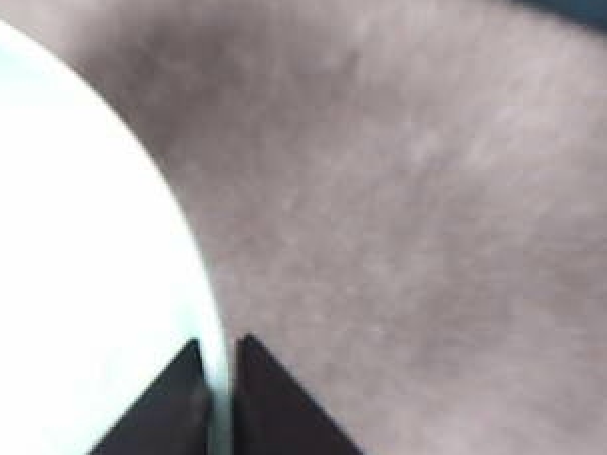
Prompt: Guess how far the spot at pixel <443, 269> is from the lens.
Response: That's 196 millimeters.

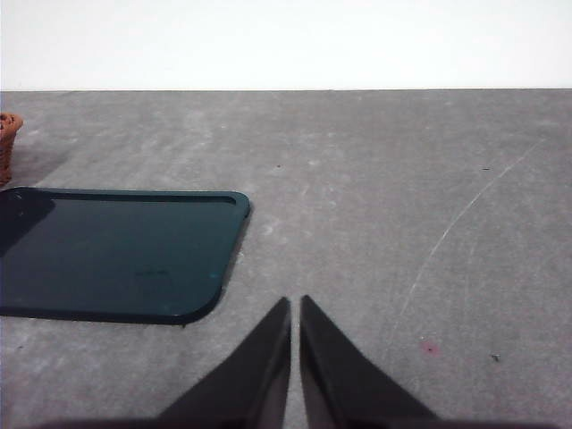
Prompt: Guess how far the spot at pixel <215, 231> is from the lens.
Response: That's 355 millimeters.

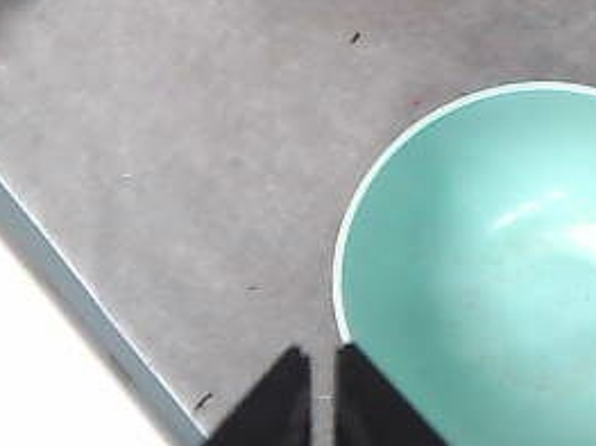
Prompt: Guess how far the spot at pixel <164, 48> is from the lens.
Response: That's 460 millimeters.

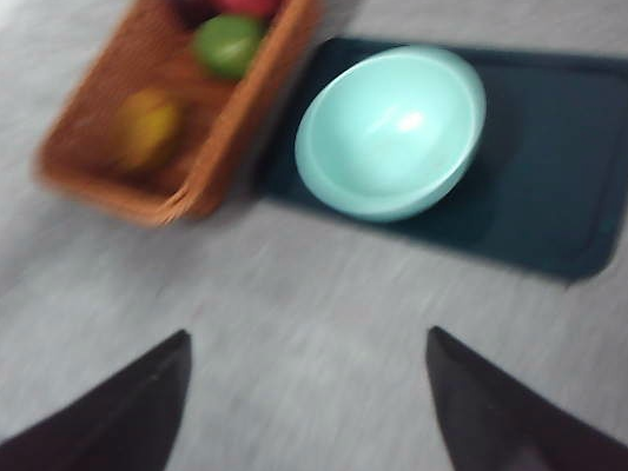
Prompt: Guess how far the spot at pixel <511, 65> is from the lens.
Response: That's 400 millimeters.

